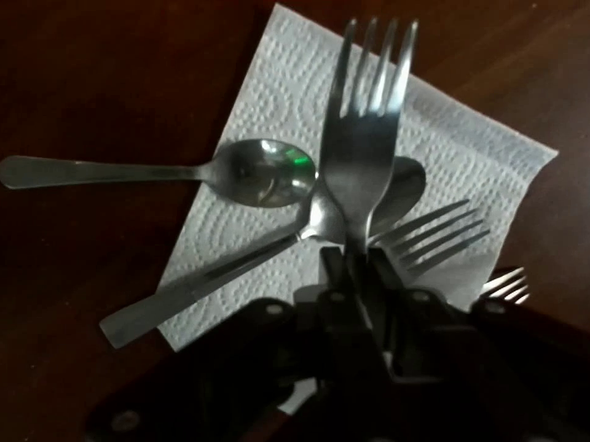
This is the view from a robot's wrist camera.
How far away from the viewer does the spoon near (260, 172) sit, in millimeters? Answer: Approx. 195 millimeters
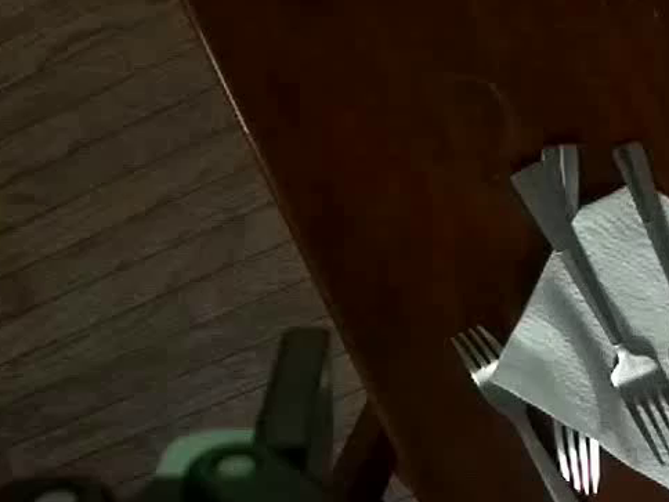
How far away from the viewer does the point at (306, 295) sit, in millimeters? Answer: Approx. 1436 millimeters
